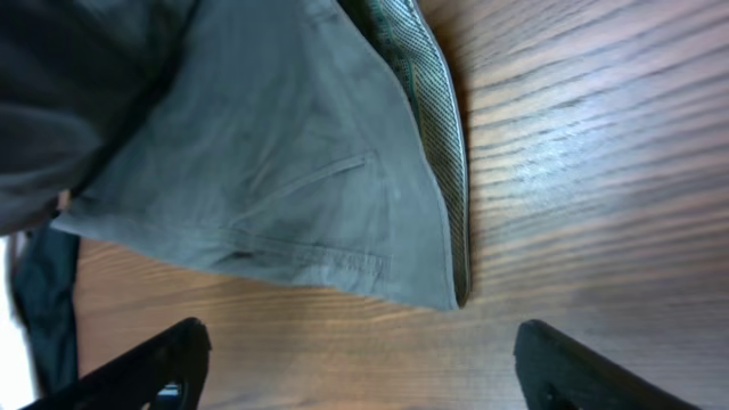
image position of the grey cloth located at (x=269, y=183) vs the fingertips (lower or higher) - Higher.
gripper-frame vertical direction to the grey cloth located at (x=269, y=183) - Down.
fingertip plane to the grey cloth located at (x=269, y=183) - 16 cm.
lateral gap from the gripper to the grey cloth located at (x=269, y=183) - 6 cm to the left.
